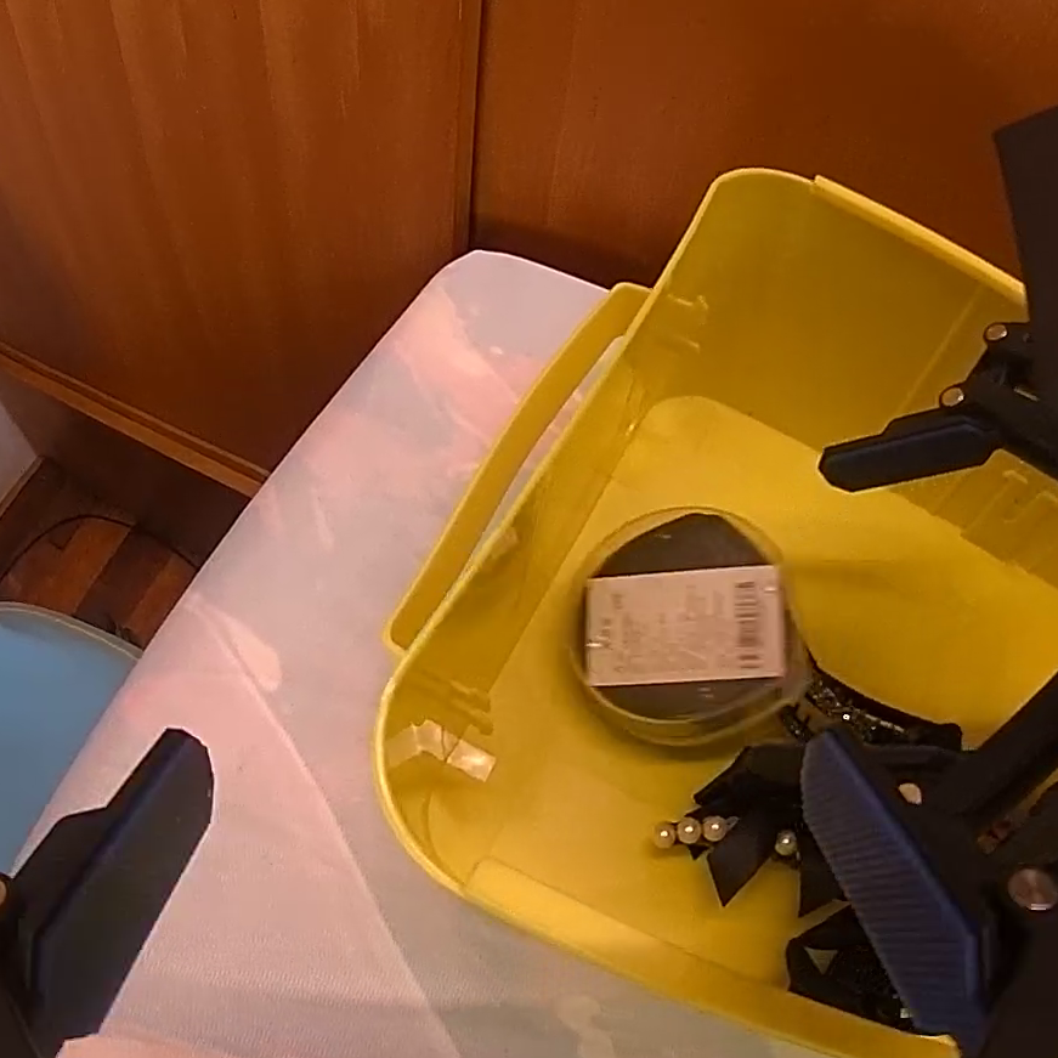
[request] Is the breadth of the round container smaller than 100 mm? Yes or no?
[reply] yes
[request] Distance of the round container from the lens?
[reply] 228 mm
